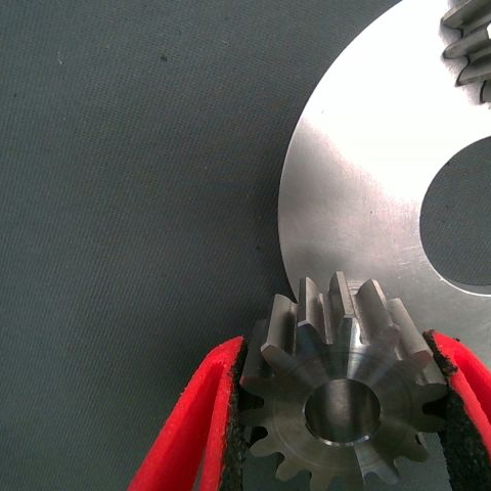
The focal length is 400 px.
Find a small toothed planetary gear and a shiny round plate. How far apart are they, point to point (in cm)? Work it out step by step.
Small toothed planetary gear: pixel (342, 398), depth: about 8.0 cm
Shiny round plate: pixel (378, 183), depth: about 11.2 cm
Gap across the image: about 5.1 cm
Depth gap = 11.2 - 8.0 = 3.2 cm
Total distance = sqrt(gap across the image^2 + depth gap^2) = sqrt(5.1^2 + 3.2^2) = 6.0 cm
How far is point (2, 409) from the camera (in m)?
0.139
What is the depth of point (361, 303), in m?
0.089
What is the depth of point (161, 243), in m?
0.123
